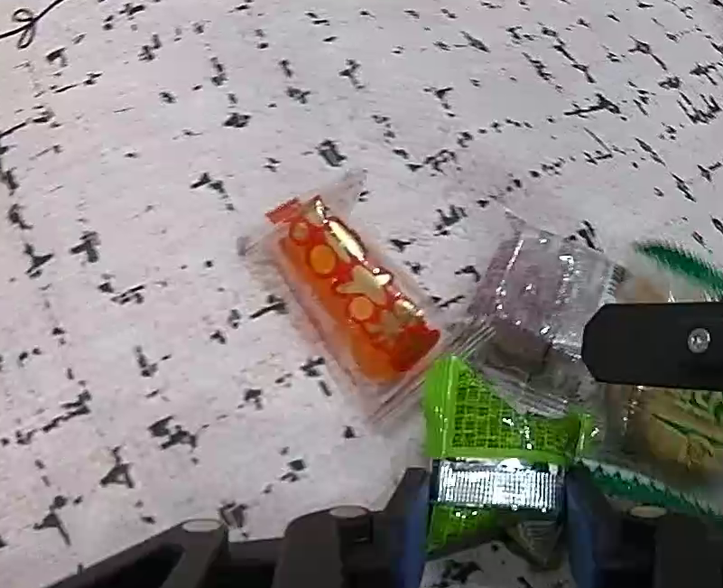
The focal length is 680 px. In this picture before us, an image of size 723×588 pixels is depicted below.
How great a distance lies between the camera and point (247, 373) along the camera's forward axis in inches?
7.03

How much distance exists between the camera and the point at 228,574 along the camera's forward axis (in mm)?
93

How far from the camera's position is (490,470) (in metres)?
0.140

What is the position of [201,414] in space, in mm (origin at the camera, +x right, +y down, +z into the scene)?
(-43, 31, 172)

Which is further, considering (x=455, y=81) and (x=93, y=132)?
(x=455, y=81)

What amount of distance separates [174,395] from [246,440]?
0.90 inches

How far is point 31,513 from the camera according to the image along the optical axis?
0.498ft

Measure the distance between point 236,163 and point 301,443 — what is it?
0.090 metres

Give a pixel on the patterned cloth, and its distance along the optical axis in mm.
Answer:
[163, 100], 214 mm

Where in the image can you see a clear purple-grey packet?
(538, 308)

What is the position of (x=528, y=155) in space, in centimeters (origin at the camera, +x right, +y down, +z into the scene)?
(5.6, -4.8, 22.3)

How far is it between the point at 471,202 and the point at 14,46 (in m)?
0.181

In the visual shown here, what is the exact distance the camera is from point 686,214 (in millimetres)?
227

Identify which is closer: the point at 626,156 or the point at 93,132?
the point at 93,132

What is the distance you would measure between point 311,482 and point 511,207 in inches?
4.28

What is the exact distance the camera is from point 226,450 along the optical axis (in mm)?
168

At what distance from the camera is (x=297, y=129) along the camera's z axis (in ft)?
0.714

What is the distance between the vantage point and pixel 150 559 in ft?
0.296

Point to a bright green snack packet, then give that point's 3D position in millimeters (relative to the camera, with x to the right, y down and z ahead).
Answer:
(497, 443), at (30, 34, 147)

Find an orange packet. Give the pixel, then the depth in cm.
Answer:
[353, 294], 18.2 cm

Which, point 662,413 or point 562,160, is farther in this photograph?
point 562,160
